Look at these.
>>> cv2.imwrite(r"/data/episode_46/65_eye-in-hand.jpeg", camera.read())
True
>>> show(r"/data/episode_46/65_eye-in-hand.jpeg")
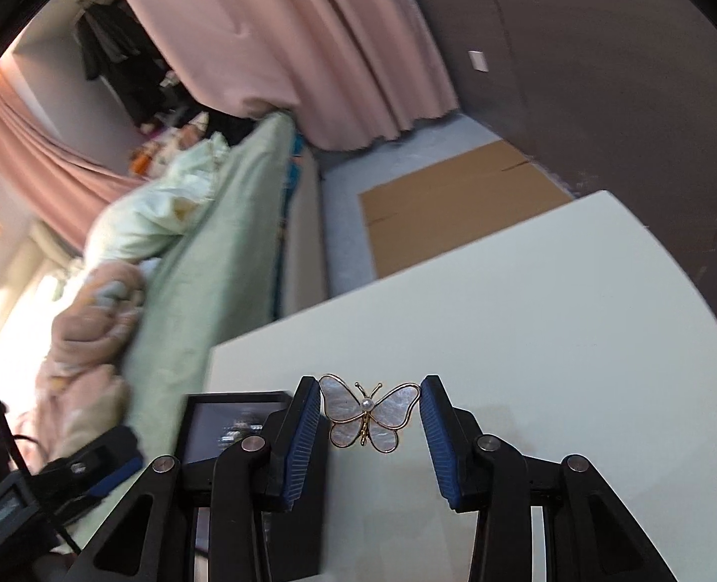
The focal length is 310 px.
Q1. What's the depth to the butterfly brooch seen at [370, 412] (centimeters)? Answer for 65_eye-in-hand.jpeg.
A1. 12 centimetres

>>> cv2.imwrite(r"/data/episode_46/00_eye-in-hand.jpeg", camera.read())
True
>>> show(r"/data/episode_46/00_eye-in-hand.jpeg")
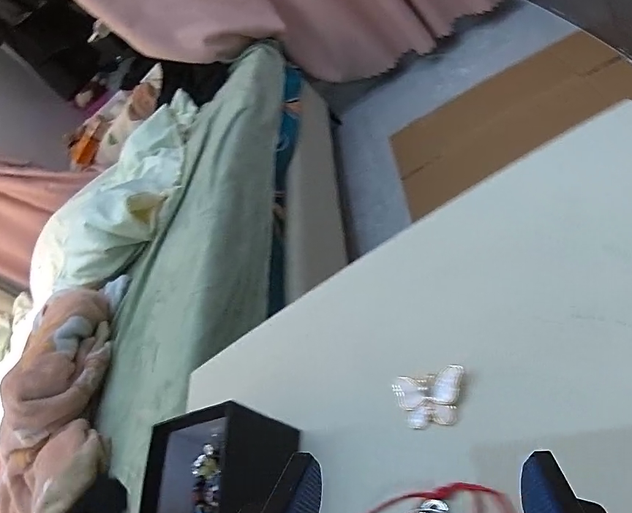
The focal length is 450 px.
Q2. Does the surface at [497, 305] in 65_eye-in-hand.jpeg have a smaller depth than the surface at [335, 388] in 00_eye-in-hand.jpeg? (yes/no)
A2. yes

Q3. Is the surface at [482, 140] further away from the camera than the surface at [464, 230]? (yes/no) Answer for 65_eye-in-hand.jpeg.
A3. yes

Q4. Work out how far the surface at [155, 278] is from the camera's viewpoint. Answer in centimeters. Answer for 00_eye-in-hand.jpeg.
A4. 68 centimetres

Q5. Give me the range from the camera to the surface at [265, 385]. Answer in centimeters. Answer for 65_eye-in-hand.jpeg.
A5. 26 centimetres

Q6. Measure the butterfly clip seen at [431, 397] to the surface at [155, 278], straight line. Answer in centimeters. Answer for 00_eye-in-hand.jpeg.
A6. 56 centimetres

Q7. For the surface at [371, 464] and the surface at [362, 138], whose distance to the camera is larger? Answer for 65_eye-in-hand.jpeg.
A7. the surface at [362, 138]

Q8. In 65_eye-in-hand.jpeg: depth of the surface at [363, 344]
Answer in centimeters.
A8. 24 centimetres

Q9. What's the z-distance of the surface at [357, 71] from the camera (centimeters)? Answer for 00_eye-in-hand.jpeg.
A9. 155 centimetres

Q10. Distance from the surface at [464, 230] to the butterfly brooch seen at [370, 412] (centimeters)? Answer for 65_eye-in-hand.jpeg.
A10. 85 centimetres

